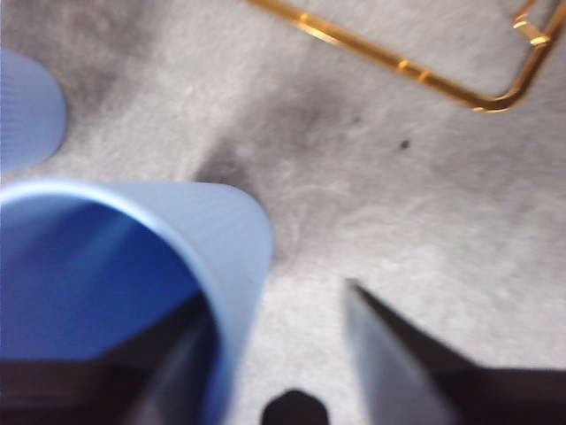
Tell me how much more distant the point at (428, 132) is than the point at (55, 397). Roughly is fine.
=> 12 centimeters
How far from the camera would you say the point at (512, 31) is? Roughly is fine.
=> 16 centimeters
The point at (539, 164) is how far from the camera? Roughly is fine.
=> 17 centimeters
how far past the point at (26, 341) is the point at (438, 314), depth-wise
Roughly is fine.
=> 7 centimeters
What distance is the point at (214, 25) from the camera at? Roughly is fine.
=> 18 centimeters
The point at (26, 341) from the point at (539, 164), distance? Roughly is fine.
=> 20 centimeters
